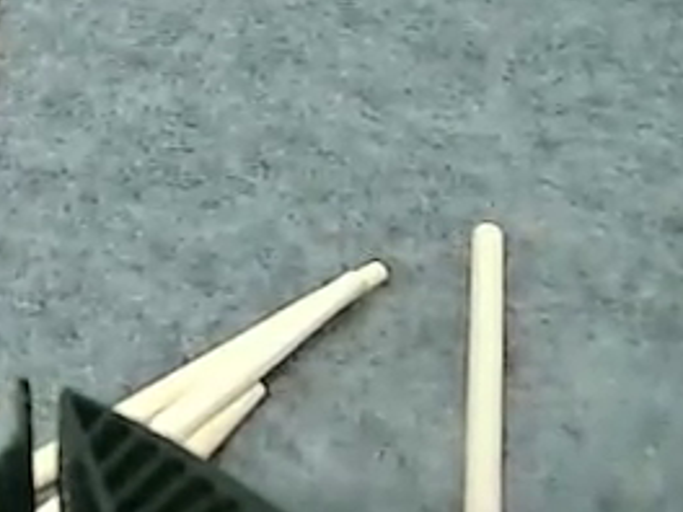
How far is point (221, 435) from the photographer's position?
0.199 m

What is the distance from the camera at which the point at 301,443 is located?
20.5 cm

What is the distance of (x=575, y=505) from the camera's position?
0.210 m

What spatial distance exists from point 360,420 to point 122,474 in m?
0.099

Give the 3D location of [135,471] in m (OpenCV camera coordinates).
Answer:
(-0.020, 0.021, 0.114)

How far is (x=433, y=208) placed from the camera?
0.241 metres

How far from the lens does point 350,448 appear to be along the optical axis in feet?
0.678

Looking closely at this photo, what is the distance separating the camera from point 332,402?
0.212 metres

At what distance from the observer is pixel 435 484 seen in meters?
0.206

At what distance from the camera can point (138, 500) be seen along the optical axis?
0.109 m

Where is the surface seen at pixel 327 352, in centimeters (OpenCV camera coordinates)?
(-0.3, 1.8, 21.7)

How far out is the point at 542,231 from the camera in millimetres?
242

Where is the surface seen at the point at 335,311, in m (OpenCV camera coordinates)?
(-0.001, 0.010, 0.220)
